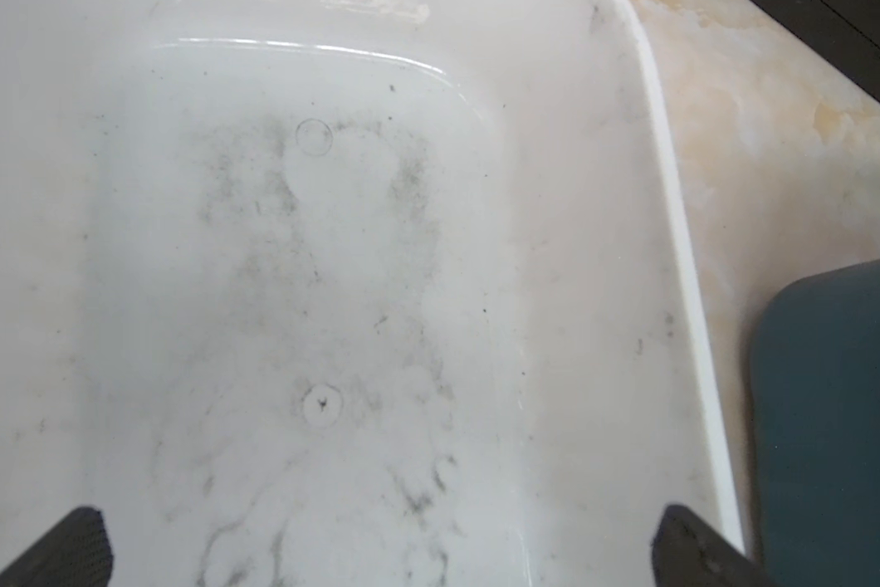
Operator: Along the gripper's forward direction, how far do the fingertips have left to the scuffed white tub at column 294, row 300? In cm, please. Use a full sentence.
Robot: The forward distance from the fingertips along the gripper's axis to the scuffed white tub is 8.1cm.
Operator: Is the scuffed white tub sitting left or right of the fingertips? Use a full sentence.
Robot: Horizontally, the scuffed white tub is offset from the gripper to the left.
